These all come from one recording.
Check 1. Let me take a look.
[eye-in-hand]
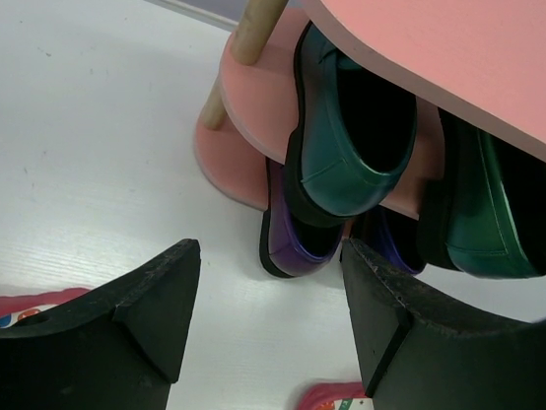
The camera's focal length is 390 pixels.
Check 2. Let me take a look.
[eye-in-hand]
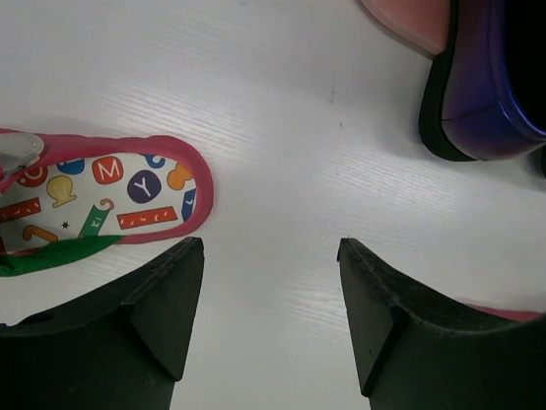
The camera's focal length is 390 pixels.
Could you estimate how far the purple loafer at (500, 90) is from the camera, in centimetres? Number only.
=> 24.0
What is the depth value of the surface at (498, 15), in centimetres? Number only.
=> 24.8
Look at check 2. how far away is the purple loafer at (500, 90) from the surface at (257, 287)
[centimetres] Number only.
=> 24.9
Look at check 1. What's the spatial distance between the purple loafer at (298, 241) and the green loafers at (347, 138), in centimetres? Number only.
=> 17.4
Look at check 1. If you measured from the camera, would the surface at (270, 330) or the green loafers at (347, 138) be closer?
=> green loafers at (347, 138)
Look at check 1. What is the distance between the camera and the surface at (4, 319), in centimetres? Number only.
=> 39.3
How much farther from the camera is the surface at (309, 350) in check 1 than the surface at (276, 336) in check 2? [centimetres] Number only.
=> 16.2
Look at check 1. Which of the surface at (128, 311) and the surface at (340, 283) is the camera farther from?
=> surface at (340, 283)
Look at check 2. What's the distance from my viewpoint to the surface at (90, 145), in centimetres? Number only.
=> 29.9
